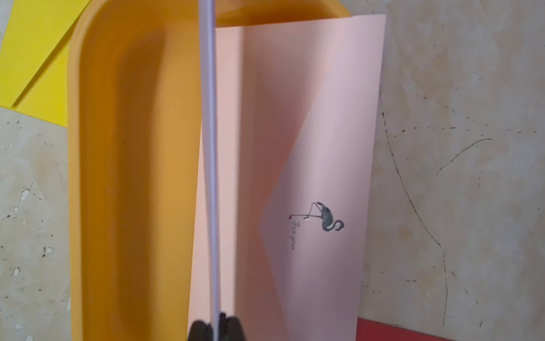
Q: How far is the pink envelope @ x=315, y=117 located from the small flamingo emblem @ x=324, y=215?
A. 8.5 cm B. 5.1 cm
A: B. 5.1 cm
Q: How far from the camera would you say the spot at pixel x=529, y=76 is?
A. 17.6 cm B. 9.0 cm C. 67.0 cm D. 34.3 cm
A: D. 34.3 cm
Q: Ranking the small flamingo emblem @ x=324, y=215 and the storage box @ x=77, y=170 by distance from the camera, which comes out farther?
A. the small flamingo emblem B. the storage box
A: A. the small flamingo emblem
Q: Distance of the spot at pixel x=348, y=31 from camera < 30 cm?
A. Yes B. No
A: A. Yes
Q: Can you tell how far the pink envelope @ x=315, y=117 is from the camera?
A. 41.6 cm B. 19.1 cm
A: B. 19.1 cm
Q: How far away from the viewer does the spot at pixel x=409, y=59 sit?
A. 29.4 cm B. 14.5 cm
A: A. 29.4 cm
